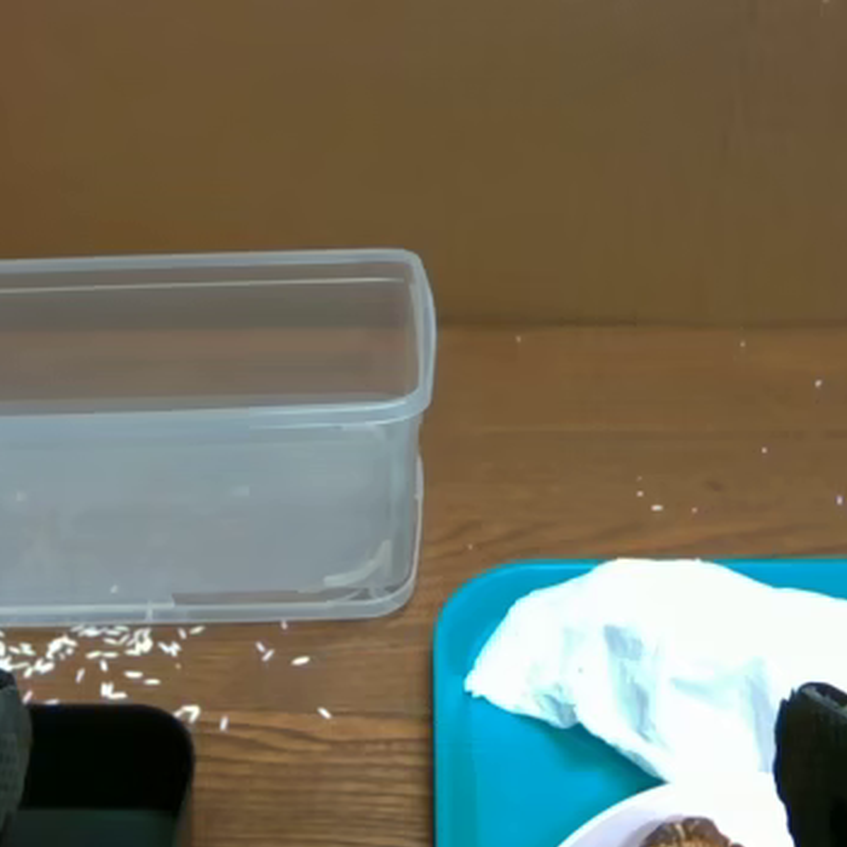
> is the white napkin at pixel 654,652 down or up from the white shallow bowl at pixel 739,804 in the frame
Up.
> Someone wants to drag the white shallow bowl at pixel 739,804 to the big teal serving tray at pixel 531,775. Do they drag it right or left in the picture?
Left.
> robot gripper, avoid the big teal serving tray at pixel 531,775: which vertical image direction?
Up.
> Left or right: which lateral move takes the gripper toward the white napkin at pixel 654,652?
Right.
